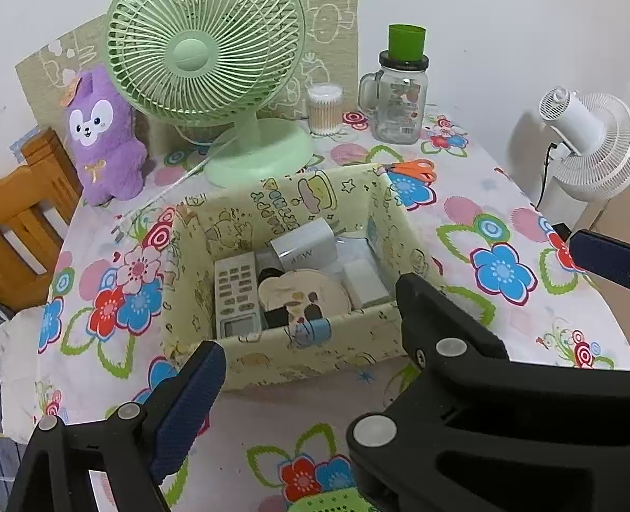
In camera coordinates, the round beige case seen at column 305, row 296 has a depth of 11 inches.
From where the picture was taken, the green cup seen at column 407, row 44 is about 14 inches away.
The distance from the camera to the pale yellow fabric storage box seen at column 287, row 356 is 8 inches.
